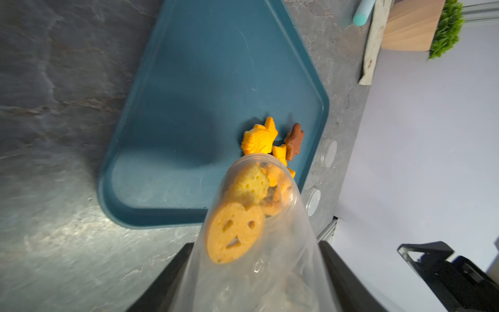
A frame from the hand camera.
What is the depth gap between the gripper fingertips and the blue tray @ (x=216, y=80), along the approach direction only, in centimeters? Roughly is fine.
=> 10
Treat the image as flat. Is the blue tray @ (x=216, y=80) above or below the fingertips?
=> above
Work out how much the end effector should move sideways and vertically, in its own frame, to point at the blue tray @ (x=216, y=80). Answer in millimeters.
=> left 30, then up 72
